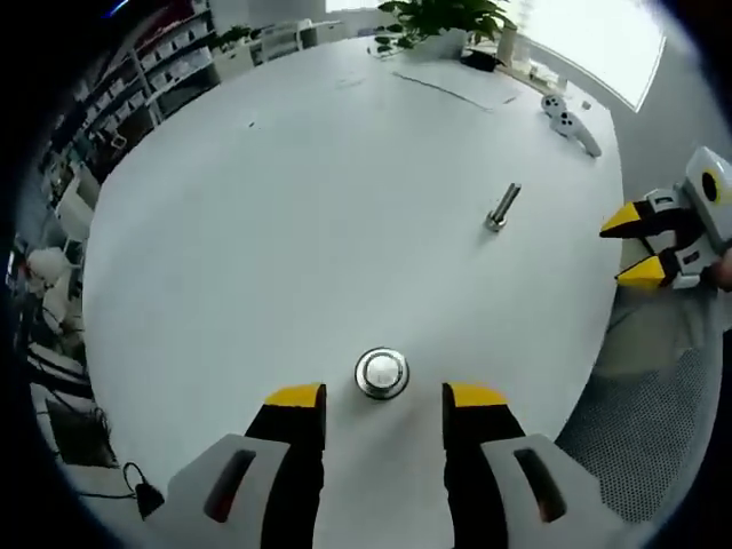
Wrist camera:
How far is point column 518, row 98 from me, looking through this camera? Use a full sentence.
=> Along the camera's viewing axis, point column 518, row 98 is 41.0 centimetres out.
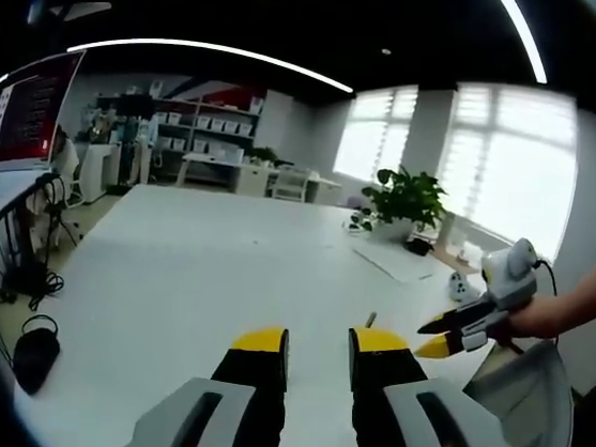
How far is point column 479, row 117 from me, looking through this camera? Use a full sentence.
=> Along the camera's viewing axis, point column 479, row 117 is 186.3 centimetres out.
